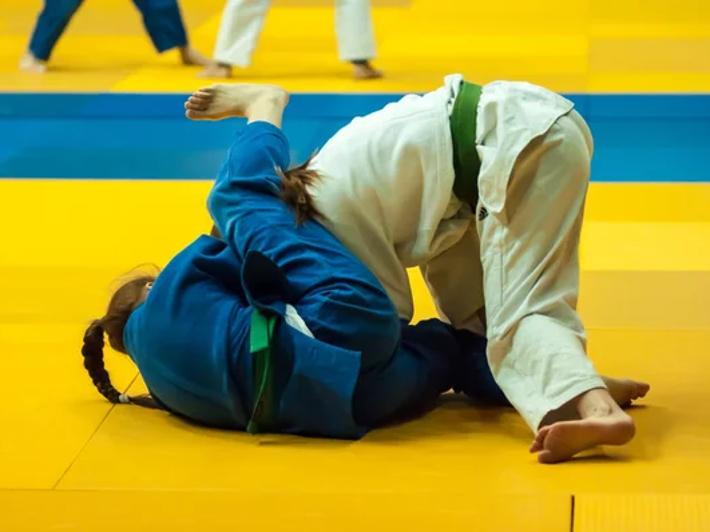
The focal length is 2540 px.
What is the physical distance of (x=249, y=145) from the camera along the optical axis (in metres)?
5.33

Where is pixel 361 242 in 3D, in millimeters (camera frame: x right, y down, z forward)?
(14, -48, 5192)

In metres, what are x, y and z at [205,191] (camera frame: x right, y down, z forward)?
(-0.53, -0.26, 9.04)

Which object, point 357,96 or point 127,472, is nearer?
point 127,472

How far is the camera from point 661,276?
722 centimetres

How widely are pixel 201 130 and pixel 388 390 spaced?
6200mm

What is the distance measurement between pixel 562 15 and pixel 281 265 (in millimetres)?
10241

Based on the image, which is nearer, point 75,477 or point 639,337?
point 75,477

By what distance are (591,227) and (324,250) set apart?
10.7ft

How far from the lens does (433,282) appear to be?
5630mm

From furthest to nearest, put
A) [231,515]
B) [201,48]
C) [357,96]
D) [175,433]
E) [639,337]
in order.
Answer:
1. [201,48]
2. [357,96]
3. [639,337]
4. [175,433]
5. [231,515]

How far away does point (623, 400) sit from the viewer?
521 centimetres

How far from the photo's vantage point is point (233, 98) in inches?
219

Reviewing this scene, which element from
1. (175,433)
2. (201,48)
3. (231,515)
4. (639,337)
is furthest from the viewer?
(201,48)

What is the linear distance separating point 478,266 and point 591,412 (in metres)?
0.95

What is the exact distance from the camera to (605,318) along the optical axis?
6.54 meters

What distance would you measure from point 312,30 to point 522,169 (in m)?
9.75

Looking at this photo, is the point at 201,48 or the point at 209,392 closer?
the point at 209,392

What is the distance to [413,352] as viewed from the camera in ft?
17.2

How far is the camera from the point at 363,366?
16.1ft

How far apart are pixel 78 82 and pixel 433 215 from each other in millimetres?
7087

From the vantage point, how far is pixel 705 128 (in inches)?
426

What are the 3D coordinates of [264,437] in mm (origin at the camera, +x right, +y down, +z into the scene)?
(-179, 338, 4999)
